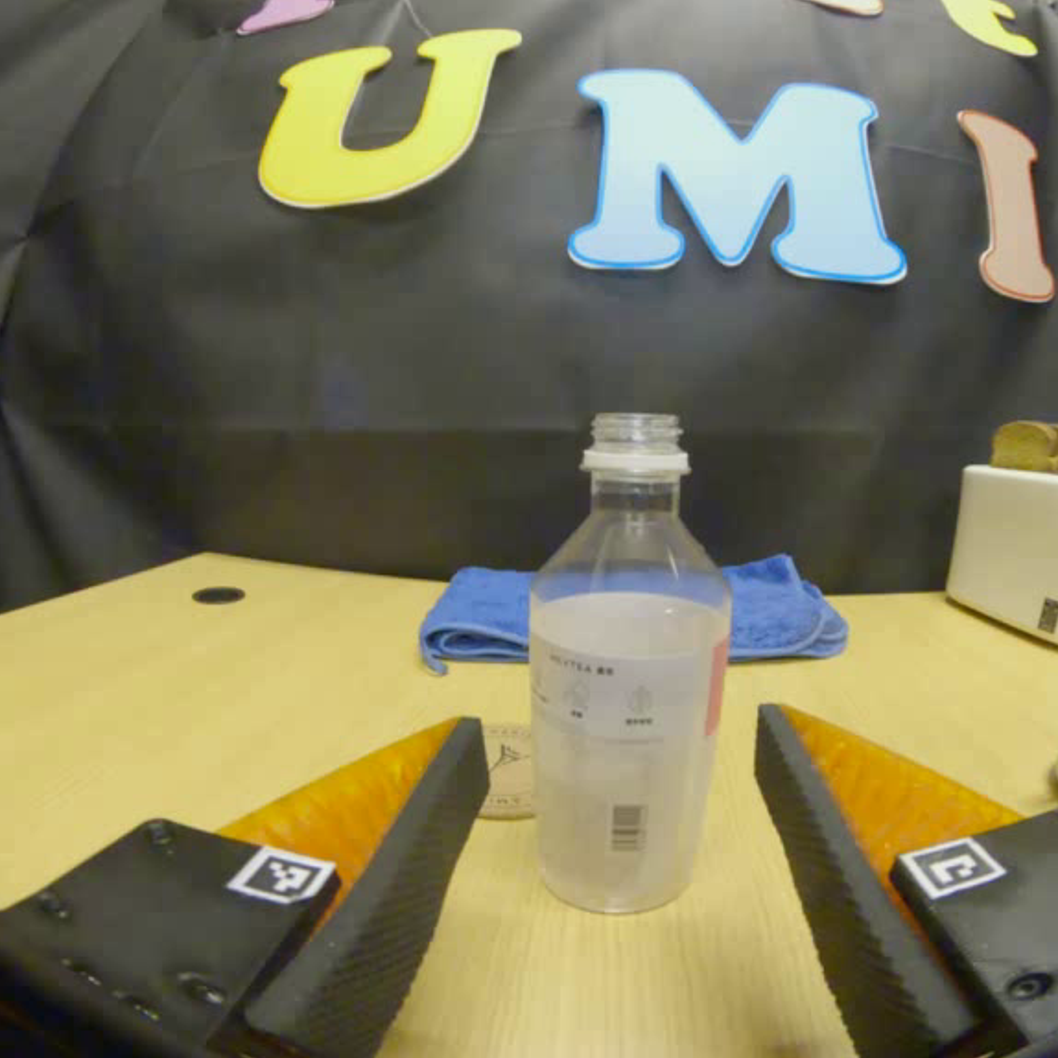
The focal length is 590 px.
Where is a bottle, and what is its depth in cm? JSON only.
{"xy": [633, 605], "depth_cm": 15.2}
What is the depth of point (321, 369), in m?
0.597
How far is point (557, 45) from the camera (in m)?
0.569
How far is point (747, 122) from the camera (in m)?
0.568
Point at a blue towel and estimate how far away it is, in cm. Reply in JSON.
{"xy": [478, 623], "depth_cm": 43.4}
